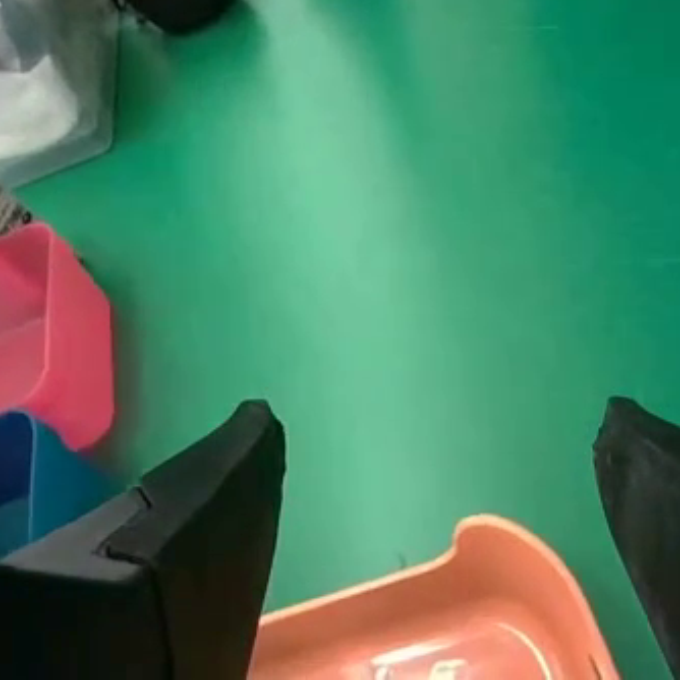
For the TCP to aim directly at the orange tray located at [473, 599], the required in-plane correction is 2.8 centimeters right and 13.9 centimeters down.
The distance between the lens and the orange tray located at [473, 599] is 26.2 centimeters.
